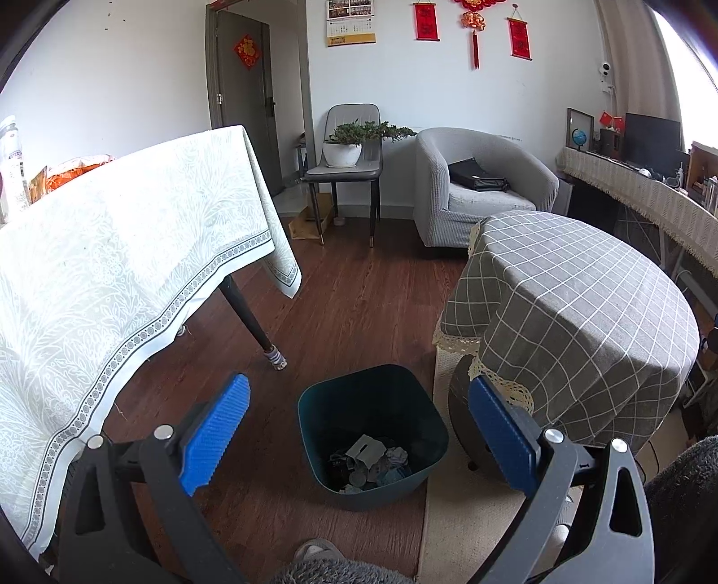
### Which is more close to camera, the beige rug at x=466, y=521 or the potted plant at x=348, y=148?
the beige rug

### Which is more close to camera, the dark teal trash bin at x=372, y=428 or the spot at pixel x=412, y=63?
the dark teal trash bin at x=372, y=428

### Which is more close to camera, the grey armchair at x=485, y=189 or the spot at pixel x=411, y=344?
the spot at pixel x=411, y=344

